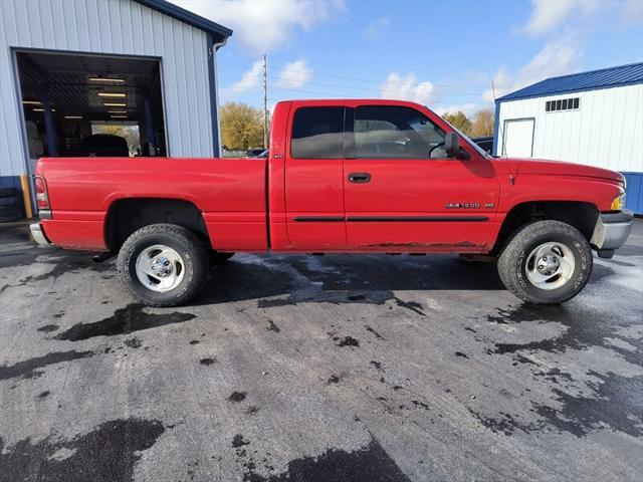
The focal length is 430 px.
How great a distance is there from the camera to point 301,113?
444 cm

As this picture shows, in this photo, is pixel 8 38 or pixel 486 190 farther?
pixel 8 38

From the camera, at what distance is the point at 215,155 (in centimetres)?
1120

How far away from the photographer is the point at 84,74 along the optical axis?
1437cm

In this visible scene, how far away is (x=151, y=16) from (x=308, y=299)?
8.89m

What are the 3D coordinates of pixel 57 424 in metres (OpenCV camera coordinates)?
(-1.55, 1.08, 2.52)

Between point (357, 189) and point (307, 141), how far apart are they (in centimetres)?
71

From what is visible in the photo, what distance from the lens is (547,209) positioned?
4680 millimetres

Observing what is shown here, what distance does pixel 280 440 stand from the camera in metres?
2.38

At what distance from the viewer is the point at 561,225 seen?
14.5 feet

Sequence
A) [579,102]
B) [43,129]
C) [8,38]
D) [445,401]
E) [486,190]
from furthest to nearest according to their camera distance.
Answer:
[43,129]
[579,102]
[8,38]
[486,190]
[445,401]

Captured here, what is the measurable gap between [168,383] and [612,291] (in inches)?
195

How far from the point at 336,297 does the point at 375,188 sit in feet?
4.27

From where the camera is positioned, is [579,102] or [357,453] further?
[579,102]

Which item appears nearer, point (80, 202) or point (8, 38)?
point (80, 202)

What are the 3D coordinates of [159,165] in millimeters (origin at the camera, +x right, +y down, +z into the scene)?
(-1613, -754, 4266)

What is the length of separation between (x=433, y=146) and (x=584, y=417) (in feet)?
8.92

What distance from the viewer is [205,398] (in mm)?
2799

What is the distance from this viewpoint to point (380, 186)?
13.9ft

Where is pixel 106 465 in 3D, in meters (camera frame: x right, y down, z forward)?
(-1.09, 1.14, 2.18)

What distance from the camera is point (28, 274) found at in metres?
5.66

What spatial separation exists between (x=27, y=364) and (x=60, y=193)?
178cm

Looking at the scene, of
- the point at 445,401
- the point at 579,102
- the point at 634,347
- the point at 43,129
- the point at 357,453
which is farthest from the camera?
the point at 43,129
